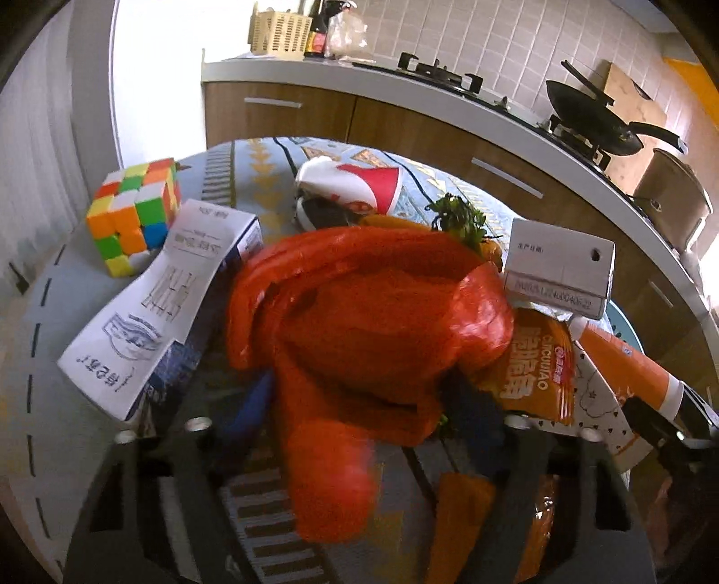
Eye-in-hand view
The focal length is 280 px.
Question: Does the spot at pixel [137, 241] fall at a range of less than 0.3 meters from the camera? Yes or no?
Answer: yes

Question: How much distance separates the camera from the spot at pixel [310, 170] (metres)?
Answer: about 0.177 meters

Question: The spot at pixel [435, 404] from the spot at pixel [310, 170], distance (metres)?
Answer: about 0.165 meters

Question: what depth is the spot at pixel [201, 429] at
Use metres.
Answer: about 0.063 meters

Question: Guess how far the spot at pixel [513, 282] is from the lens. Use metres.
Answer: about 0.116 meters

